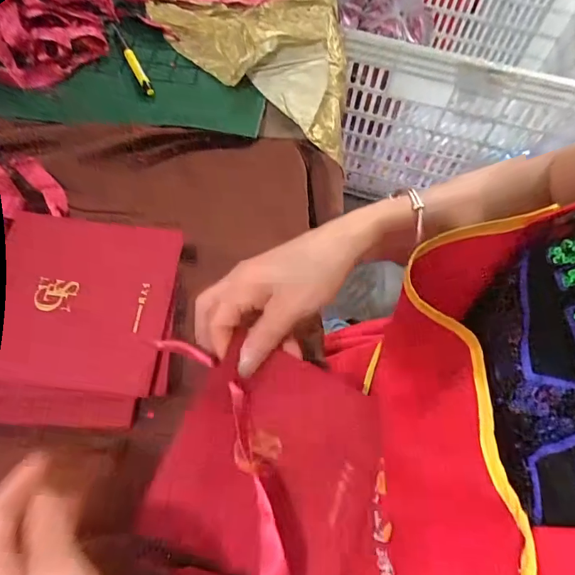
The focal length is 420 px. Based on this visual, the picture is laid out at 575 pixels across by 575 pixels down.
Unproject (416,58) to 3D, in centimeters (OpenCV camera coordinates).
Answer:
(23.3, -41.4, 76.0)

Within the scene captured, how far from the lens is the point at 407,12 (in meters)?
1.108

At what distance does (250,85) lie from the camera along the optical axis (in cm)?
48.5

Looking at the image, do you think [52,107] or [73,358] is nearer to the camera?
[73,358]

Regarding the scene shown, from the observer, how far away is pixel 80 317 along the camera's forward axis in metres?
0.323

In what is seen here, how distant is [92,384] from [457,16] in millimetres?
1304

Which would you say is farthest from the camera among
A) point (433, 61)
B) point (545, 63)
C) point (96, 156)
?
point (545, 63)

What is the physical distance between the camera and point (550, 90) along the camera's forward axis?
741 mm

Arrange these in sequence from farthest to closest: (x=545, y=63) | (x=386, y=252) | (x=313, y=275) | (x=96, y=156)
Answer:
(x=545, y=63) > (x=96, y=156) > (x=386, y=252) > (x=313, y=275)

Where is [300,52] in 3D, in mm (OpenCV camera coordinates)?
(15, -276, 495)

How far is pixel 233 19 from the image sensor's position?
0.514m

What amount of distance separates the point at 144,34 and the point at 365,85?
0.475m

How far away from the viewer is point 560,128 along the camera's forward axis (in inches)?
30.79

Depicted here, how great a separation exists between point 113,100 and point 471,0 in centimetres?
106.8

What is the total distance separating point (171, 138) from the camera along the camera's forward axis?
1.413 feet

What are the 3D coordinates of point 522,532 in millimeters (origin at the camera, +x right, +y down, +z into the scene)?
(79, 82, 141)

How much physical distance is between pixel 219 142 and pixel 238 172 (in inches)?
1.45

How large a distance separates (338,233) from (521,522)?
0.184 m

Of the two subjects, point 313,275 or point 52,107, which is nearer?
point 313,275

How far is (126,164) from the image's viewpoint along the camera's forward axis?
16.70 inches

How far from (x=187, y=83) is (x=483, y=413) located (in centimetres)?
46.6

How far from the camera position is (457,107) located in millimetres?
822

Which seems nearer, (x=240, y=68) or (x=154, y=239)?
(x=154, y=239)
